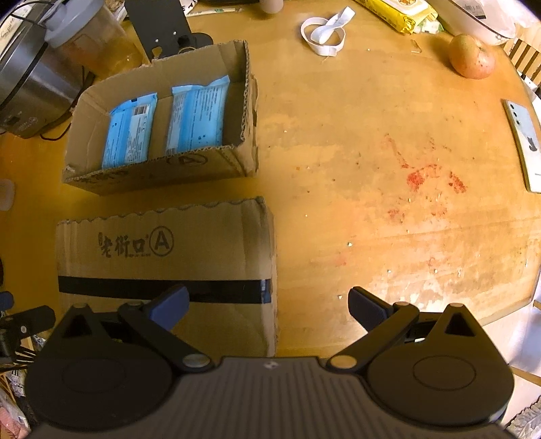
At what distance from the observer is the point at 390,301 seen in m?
0.238

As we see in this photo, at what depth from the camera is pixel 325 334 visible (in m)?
0.243

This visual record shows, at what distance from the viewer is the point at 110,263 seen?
0.183m

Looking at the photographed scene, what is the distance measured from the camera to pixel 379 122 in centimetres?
25.6

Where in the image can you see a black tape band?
[160,288]

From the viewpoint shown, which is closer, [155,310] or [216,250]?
[155,310]

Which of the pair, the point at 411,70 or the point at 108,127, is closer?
the point at 411,70

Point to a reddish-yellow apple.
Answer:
(471, 57)

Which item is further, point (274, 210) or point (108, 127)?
point (108, 127)

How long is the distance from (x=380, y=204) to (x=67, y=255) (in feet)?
1.080

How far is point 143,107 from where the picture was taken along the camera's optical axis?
26.7 cm

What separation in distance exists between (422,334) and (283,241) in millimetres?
188

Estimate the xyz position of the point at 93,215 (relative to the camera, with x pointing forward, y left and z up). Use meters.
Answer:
(0.286, 0.242, 0.016)

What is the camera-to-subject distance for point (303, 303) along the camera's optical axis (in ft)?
0.814

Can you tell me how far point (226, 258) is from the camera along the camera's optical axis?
0.173m

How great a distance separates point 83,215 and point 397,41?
0.530 meters

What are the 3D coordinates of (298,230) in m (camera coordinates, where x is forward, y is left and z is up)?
(0.255, -0.030, -0.003)

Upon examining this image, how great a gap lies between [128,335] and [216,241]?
108 millimetres

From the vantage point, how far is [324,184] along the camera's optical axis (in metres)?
0.256
